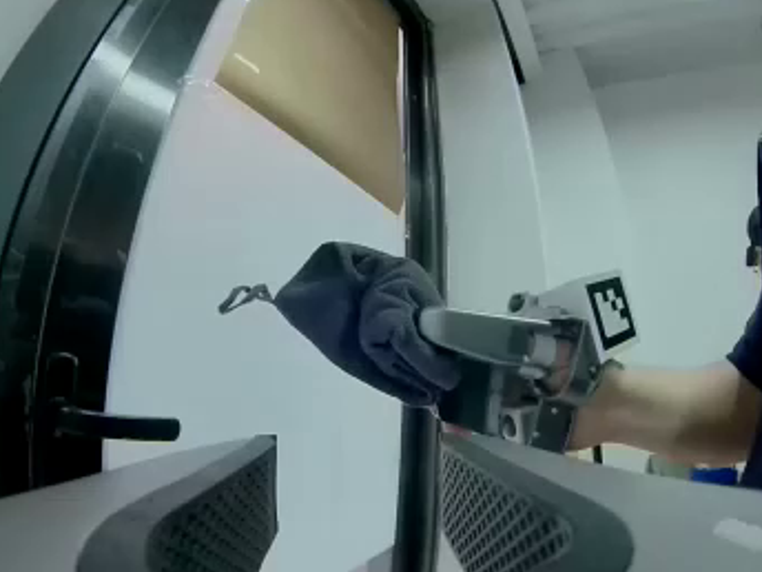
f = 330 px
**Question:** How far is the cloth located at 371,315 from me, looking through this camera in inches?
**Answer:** 9.2 inches.

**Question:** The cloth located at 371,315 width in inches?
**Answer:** 3.8 inches.

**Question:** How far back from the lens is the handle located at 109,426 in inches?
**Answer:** 9.7 inches.

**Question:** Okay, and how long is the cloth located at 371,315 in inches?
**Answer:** 5.8 inches.

